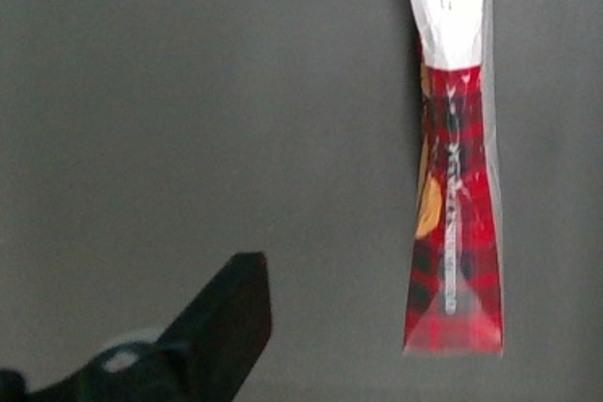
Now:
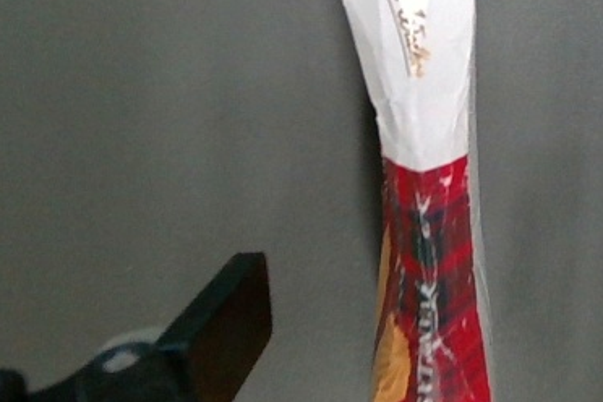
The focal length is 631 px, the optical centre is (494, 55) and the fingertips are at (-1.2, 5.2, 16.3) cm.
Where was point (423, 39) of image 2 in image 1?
out of view
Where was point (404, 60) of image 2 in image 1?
out of view
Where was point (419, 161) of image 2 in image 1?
[448, 65]
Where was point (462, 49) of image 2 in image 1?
out of view
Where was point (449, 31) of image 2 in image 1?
out of view
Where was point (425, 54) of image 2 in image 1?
out of view
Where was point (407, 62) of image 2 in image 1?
[442, 0]
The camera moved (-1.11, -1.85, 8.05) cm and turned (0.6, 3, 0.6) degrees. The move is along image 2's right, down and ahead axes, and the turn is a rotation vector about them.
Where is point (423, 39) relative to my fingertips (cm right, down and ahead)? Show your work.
In image 1: out of view, so can't triangulate
Estimated depth ≈ 14.5 cm
Right of the camera = (x - centre x) * depth / focal length = (423 - 494) * 14.5 / 631 = -1.6 cm
Down from the camera = (y - centre y) * depth / focal length = (39 - 55) * 14.5 / 631 = -0.4 cm
Offset = (right, down, depth) - fingertips = (-1.6, -0.4, 14.5) - (-1.2, 5.2, 16.3) = (-0.4, -5.6, -1.8) cm
Between the fingers? no
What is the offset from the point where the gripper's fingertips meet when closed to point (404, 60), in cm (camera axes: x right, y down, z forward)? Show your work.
In image 1: out of view, so can't triangulate
Estimated depth ≈ 14.5 cm
Right of the camera = (x - centre x) * depth / focal length = (404 - 494) * 14.5 / 631 = -2.1 cm
Down from the camera = (y - centre y) * depth / focal length = (60 - 55) * 14.5 / 631 = 0.1 cm
Offset = (right, down, depth) - fingertips = (-2.1, 0.1, 14.5) - (-1.2, 5.2, 16.3) = (-0.9, -5.1, -1.8) cm
Between the fingers? no
